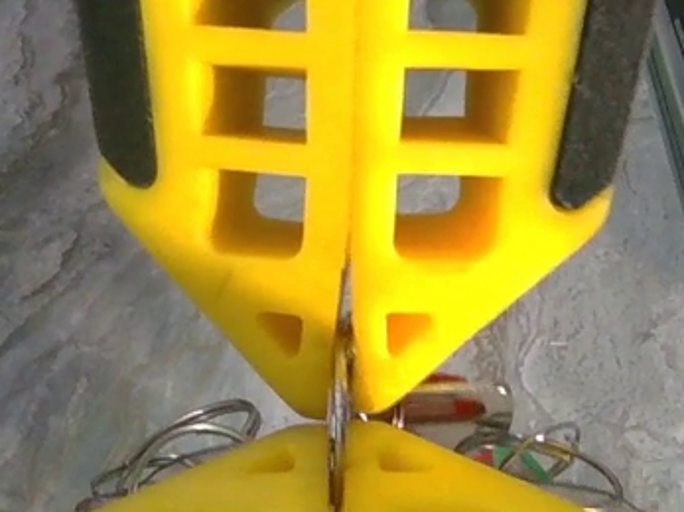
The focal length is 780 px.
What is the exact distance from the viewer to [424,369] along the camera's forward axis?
0.291ft

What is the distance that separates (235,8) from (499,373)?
0.768ft

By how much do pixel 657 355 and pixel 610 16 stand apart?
9.92 inches

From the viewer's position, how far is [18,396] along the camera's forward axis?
12.11 inches

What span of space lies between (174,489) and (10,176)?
0.349 meters

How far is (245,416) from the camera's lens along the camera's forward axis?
0.294 meters

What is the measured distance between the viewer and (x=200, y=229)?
0.081 metres

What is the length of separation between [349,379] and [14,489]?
0.239 meters

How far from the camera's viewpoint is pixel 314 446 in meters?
0.086

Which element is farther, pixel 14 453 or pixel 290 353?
pixel 14 453

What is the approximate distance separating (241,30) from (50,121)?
37.3cm

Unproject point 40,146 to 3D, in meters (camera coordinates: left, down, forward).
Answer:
(0.158, -0.057, 0.396)

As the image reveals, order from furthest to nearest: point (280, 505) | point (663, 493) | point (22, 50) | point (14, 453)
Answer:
point (22, 50)
point (14, 453)
point (663, 493)
point (280, 505)

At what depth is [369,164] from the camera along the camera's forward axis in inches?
2.98

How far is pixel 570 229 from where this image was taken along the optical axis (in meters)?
0.079

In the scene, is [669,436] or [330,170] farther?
[669,436]

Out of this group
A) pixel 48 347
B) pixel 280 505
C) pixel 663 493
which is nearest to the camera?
pixel 280 505

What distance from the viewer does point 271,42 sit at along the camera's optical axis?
0.070 metres

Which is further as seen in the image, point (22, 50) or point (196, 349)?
point (22, 50)

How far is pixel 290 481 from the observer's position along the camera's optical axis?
3.06 inches

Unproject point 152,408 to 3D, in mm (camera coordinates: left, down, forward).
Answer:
(72, 58, 299)

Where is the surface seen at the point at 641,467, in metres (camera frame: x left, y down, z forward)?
(-0.100, 0.071, 0.269)
